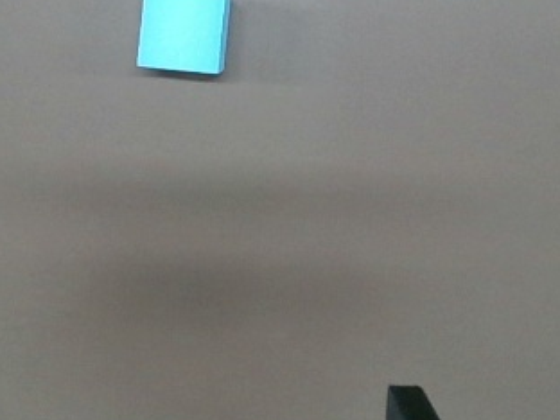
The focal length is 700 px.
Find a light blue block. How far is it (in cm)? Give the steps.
Pixel: (183, 18)
Opposite edges: (140, 25), (227, 33)
Size in the image = √((227 − 140)² + (33 − 25)²) = 87 px
Real size ≈ 6.7 cm
Distance from the camera = focal length × real size / size in the image = 700 × 6.7 / 87 = 53.9 cm
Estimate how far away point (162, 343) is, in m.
0.61
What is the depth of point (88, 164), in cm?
59.1
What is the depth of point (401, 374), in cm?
60.5
